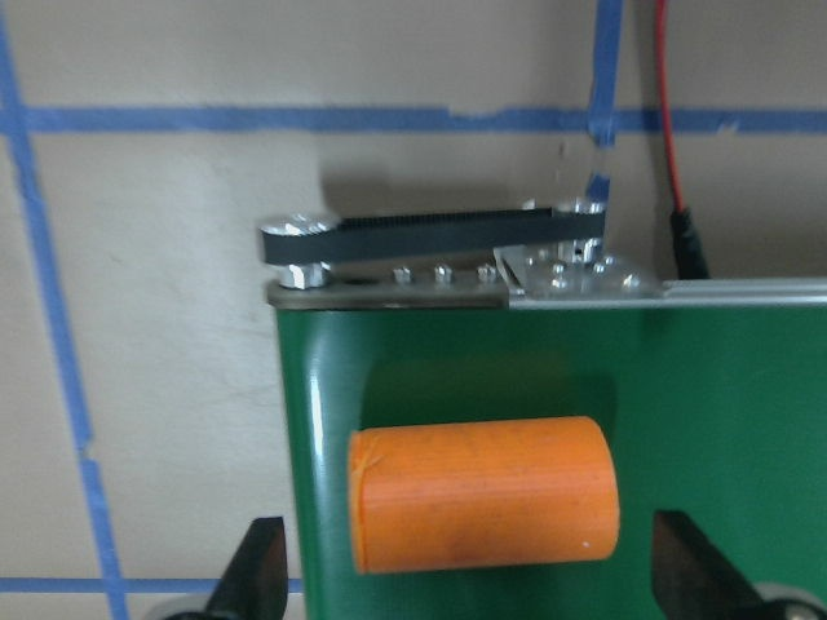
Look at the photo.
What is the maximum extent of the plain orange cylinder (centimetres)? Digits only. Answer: 8.3
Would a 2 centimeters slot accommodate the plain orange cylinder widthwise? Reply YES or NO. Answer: NO
